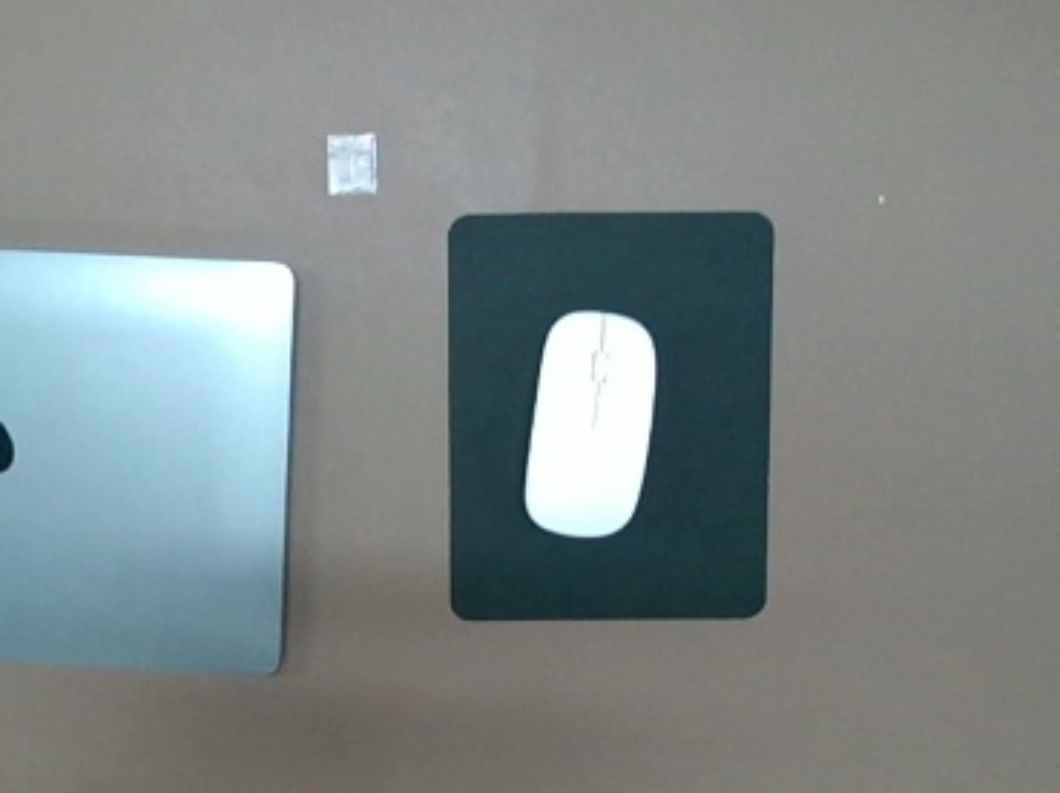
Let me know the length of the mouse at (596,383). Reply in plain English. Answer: Around 4.5 inches, longest side.
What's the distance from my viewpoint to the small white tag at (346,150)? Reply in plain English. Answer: Approximately 21.9 inches.
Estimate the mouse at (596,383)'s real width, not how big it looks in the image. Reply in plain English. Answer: 2.4 inches, roughly.
